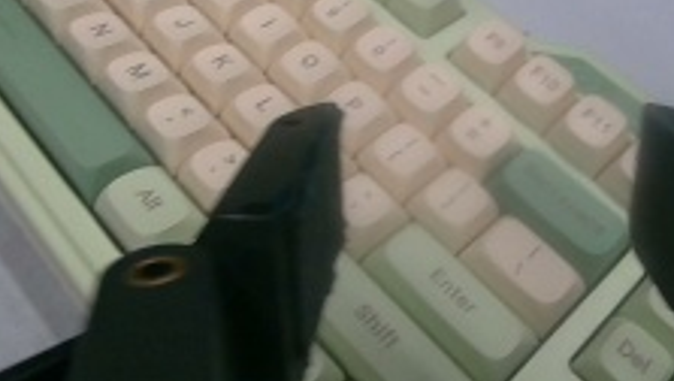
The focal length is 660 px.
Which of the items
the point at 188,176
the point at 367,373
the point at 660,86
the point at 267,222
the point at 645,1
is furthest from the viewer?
the point at 645,1

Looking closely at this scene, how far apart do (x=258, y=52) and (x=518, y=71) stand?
0.245 feet

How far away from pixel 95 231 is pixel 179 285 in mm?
99

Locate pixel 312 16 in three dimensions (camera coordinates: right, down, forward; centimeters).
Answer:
(-0.7, -5.1, 19.3)

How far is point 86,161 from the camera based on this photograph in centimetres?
16.4

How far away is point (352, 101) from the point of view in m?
0.18

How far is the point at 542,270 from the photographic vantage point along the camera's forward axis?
0.496 feet

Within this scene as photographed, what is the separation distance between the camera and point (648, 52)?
0.819 feet

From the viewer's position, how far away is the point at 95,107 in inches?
6.82

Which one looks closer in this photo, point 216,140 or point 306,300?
point 306,300

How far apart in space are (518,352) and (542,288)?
1.6cm

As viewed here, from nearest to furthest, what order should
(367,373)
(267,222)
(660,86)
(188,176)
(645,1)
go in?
1. (267,222)
2. (367,373)
3. (188,176)
4. (660,86)
5. (645,1)

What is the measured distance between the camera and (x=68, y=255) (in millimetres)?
159

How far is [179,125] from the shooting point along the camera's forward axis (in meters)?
0.17

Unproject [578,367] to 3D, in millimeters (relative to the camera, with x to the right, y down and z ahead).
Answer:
(55, 40, 145)

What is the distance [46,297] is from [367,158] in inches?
3.33

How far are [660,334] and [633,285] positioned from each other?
0.047 ft

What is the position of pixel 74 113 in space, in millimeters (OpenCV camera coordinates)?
(-63, -19, 171)

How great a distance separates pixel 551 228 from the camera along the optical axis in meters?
0.16

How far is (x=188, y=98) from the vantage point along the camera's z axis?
176 mm

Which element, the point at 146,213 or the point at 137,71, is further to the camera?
the point at 137,71

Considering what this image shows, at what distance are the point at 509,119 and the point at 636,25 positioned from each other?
0.392ft

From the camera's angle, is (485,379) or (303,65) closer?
(485,379)
